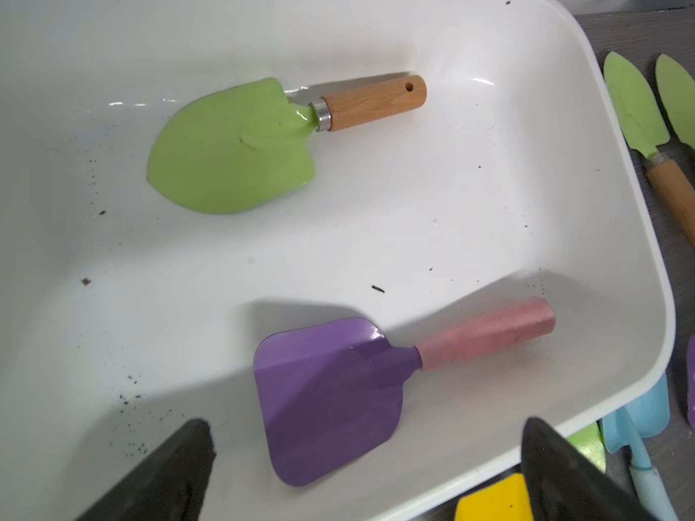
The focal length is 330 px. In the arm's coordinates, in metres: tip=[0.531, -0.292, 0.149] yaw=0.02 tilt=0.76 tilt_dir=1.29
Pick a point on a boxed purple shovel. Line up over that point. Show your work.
Boxed purple shovel: pixel (325, 399)
Going straight down, the gripper lands at: (310, 390)
Offset right in the image ≈ 0.009 m
Offset up in the image ≈ -0.004 m
Image right, in the arm's axes = (cos(yaw), sin(yaw)) = (cos(0.02), sin(0.02)) = (1.000, 0.020)
Image up, in the arm's axes = (-sin(yaw), cos(yaw)) = (-0.020, 1.000)
Move = offset right · image right + offset up · image up = 0.009 · (1.000, 0.020) + (-0.004) · (-0.020, 1.000) = (0.009, -0.004) m
Target = tip + move = (0.531, -0.292) + (0.009, -0.004) = (0.540, -0.296) m
Distance to move = √(0.009² + (-0.004)²) = 0.010 m
Lined up to begin with (within 0.02 m)? 0.010 < 0.02, so yes
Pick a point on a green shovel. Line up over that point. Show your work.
Green shovel: pixel (233, 155)
Going straight down, the gripper lands at: (310, 390)
Offset right in the image ≈ -0.051 m
Offset up in the image ≈ 0.126 m
Image right, in the arm's axes = (cos(yaw), sin(yaw)) = (cos(0.02), sin(0.02)) = (1.000, 0.020)
Image up, in the arm's axes = (-sin(yaw), cos(yaw)) = (-0.020, 1.000)
Move = offset right · image right + offset up · image up = -0.051 · (1.000, 0.020) + 0.126 · (-0.020, 1.000) = (-0.054, 0.125) m
Target = tip + move = (0.531, -0.292) + (-0.054, 0.125) = (0.477, -0.167) m
Distance to move = √((-0.054)² + 0.125²) = 0.136 m
Lined up to begin with (within 0.02 m)? 0.136 ≥ 0.02, so no
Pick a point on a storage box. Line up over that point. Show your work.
Storage box: pixel (440, 211)
Going straight down, the gripper lands at: (310, 390)
Offset right in the image ≈ 0.092 m
Offset up in the image ≈ 0.112 m
Image right, in the arm's axes = (cos(yaw), sin(yaw)) = (cos(0.02), sin(0.02)) = (1.000, 0.020)
Image up, in the arm's axes = (-sin(yaw), cos(yaw)) = (-0.020, 1.000)
Move = offset right · image right + offset up · image up = 0.092 · (1.000, 0.020) + 0.112 · (-0.020, 1.000) = (0.090, 0.114) m
Target = tip + move = (0.531, -0.292) + (0.090, 0.114) = (0.621, -0.178) m
Distance to move = √(0.090² + 0.114²) = 0.145 m
Lined up to begin with (within 0.02 m)? 0.145 ≥ 0.02, so no
